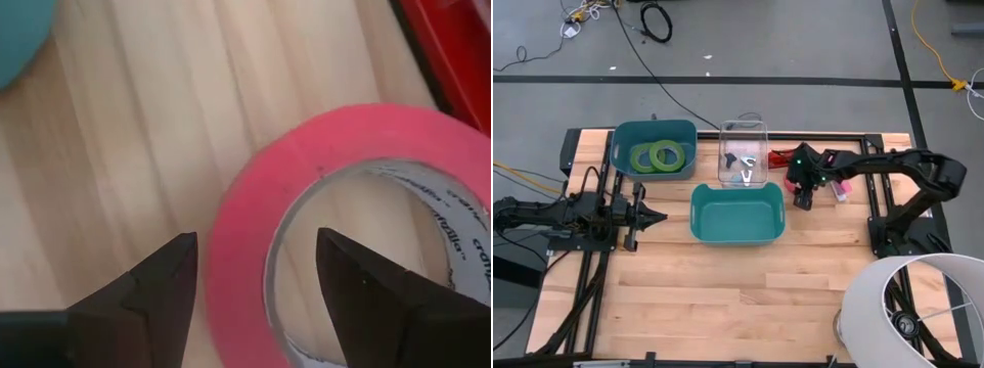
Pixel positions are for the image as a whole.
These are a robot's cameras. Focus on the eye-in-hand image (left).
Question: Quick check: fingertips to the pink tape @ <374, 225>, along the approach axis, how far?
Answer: 2.0 centimeters

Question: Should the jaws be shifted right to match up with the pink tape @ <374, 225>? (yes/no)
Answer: Yes

